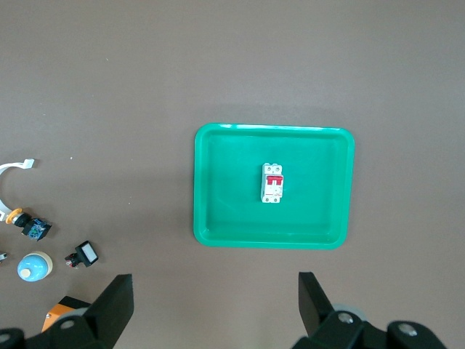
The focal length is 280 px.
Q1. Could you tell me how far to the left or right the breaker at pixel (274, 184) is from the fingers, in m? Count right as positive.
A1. +0.094

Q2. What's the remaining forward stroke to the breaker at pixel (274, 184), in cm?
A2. 39.3

